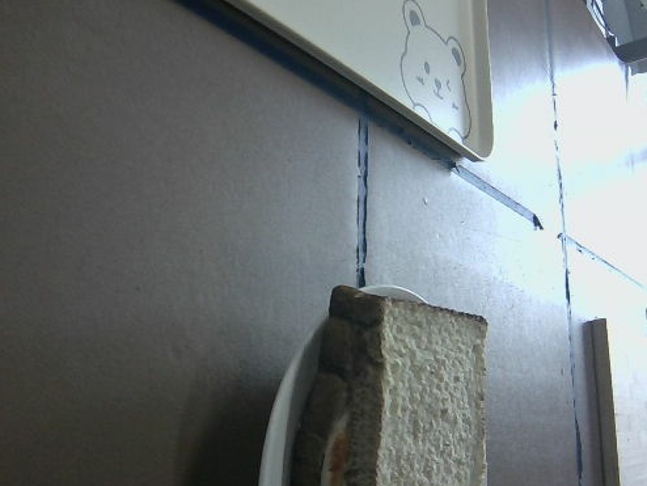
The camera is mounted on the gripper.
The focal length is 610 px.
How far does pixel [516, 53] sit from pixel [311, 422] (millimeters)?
522 mm
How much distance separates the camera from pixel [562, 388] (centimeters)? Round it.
62 cm
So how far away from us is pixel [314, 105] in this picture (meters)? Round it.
0.35 m
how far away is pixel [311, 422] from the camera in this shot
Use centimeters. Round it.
27 cm
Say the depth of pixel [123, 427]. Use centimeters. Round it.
22 cm
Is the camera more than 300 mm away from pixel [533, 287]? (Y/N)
Y
